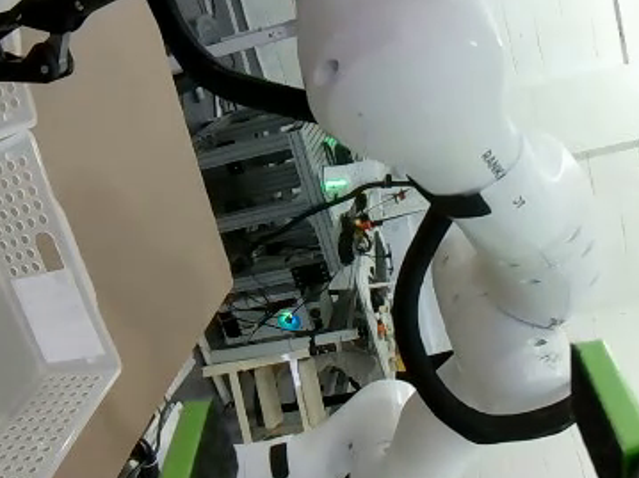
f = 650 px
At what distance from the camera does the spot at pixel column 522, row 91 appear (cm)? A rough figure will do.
Its depth is about 383 centimeters.
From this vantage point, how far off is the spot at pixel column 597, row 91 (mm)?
Approximately 3764 millimeters.
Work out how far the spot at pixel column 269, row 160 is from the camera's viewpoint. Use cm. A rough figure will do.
Roughly 294 centimeters from the viewpoint.
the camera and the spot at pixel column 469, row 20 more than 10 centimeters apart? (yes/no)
yes
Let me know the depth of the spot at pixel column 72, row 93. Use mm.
I'd estimate 658 millimeters.
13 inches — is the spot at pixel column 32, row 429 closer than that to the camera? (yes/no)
no
